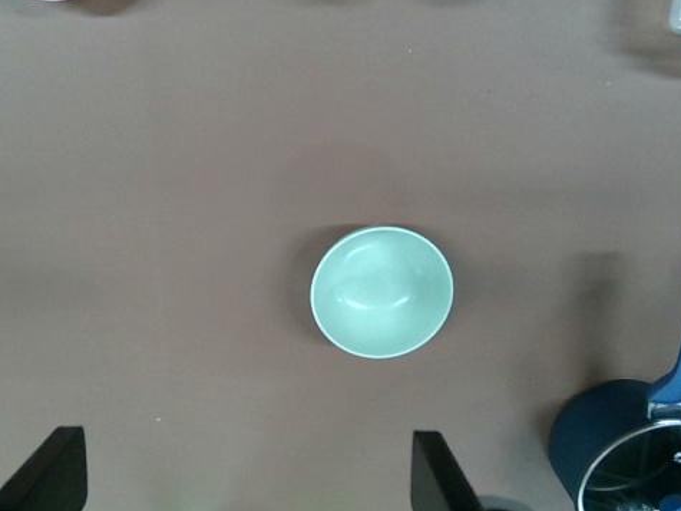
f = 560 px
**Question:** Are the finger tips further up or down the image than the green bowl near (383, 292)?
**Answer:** down

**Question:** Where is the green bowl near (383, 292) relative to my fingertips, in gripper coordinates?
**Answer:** right: 0.110 meters, down: 0.040 meters, forward: 0.402 meters

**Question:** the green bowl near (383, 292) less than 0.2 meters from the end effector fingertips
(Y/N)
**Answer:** N

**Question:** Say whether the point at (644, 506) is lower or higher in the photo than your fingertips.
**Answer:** lower

